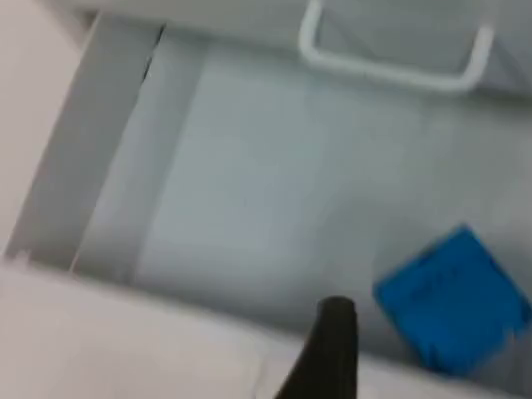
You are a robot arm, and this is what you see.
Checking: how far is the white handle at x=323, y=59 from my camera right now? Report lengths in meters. 0.243 meters.
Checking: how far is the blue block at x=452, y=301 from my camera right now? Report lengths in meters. 0.255 meters.
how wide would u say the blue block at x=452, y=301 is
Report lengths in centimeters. About 5.0 centimeters, judging by the image.
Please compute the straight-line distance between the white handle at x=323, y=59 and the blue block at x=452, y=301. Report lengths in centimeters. Roughly 11.3 centimeters.
